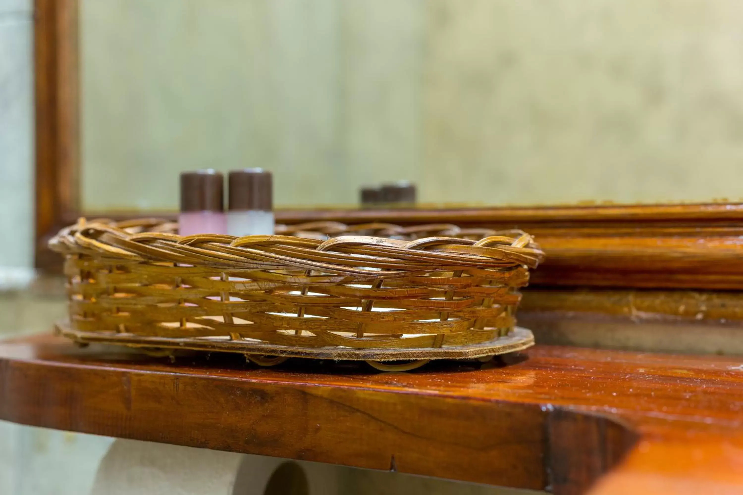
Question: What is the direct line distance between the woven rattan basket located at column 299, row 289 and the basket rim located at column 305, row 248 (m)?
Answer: About 0.025 m

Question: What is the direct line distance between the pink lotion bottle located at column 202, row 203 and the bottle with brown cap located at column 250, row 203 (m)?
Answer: About 0.035 m

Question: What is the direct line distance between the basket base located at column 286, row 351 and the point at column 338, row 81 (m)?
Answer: About 0.378 m

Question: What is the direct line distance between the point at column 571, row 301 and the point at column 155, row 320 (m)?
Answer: About 0.291 m

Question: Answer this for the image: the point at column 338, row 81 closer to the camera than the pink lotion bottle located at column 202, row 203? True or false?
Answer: False

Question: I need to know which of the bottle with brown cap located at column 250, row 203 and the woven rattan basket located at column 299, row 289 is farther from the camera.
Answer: The bottle with brown cap

